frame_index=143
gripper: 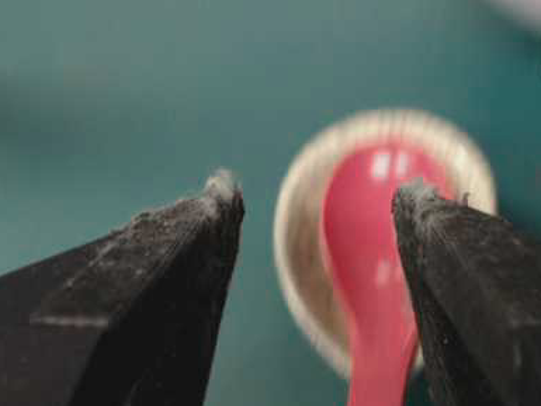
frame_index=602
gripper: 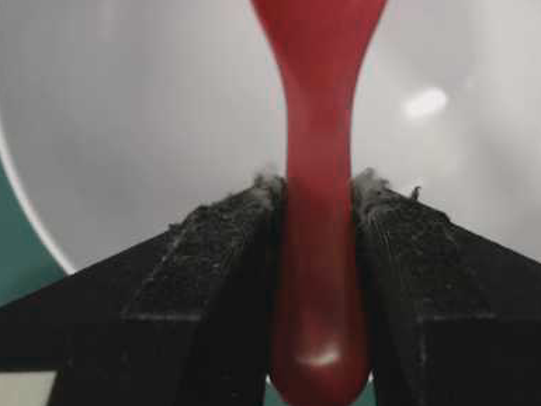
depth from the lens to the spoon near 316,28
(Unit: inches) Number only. 6.6
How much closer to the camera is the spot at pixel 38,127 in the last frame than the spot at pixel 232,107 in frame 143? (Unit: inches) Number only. 4.4
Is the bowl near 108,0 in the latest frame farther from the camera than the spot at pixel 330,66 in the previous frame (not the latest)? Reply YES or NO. NO.
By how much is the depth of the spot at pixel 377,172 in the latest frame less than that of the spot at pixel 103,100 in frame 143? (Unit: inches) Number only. 3.5
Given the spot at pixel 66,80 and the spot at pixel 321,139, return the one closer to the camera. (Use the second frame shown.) spot at pixel 321,139
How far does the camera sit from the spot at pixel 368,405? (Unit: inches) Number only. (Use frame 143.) 8.7
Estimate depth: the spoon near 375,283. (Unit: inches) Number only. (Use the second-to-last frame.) 9.8
